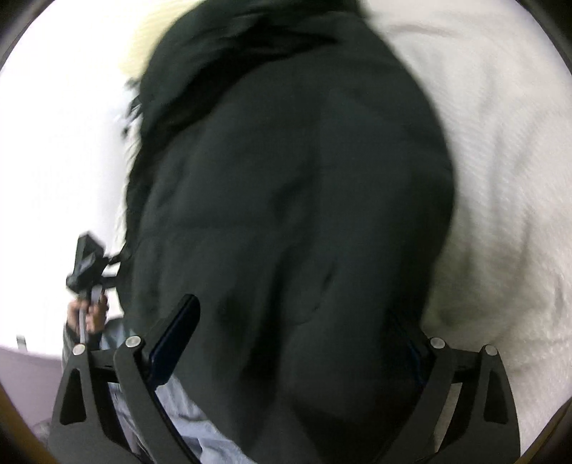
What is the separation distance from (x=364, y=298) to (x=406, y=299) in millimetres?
23

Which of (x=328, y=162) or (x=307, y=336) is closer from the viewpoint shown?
(x=307, y=336)

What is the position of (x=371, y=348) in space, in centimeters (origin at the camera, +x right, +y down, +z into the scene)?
(4.0, 5.2, 8.5)

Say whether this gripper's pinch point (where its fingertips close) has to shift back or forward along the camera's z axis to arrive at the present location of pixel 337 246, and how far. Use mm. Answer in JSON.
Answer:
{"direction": "back", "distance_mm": 19}

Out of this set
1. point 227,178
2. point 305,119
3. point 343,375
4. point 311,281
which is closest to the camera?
point 343,375

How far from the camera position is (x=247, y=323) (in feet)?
0.405

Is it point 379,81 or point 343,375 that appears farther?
point 379,81

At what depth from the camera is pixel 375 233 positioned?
100 mm

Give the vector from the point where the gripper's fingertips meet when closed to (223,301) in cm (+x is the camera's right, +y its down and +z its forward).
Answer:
(-4.0, 0.7, 0.7)

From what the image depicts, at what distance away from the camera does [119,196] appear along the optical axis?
4.332 ft

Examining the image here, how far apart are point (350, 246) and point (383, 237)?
0.017m

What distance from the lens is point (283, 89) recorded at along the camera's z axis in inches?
6.22

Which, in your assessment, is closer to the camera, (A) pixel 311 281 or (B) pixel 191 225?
(A) pixel 311 281

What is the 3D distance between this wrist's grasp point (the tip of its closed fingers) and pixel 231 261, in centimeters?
4.2

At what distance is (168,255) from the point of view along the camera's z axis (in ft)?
0.646

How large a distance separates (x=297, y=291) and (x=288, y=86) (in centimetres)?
16.2

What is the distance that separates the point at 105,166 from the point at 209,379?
1830 millimetres

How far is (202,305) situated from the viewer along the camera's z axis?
0.476ft

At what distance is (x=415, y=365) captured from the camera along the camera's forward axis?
6.2cm

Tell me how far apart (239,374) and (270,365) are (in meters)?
0.023

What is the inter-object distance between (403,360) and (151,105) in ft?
1.413

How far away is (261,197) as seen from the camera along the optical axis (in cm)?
14.1

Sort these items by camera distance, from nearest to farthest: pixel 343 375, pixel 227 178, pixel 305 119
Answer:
pixel 343 375 < pixel 305 119 < pixel 227 178

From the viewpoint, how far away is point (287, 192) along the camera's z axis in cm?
13.4

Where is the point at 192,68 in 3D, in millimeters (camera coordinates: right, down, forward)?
(-110, -203, 192)

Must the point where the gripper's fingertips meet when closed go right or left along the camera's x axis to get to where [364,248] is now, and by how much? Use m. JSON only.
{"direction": "right", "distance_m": 0.038}

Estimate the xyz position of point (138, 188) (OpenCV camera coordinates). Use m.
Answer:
(-0.300, -0.097, 0.378)
